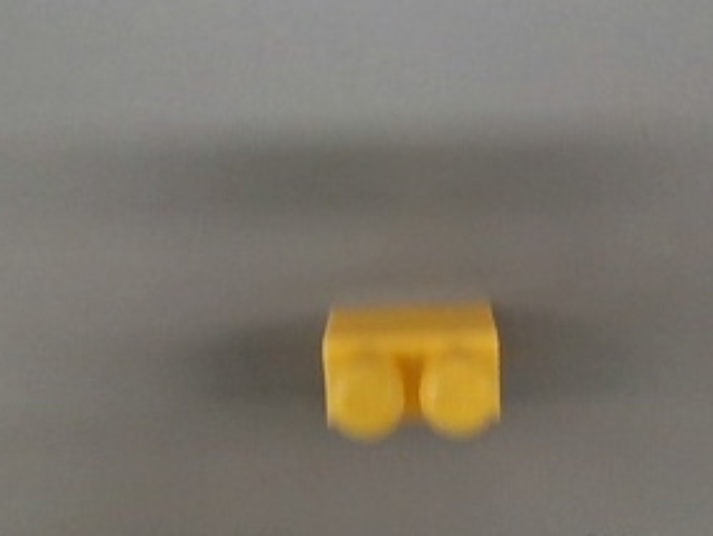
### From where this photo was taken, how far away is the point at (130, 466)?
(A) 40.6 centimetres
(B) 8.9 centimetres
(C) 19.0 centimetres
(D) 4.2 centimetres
A

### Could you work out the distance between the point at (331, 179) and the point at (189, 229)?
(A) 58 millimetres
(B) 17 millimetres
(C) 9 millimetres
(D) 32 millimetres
A

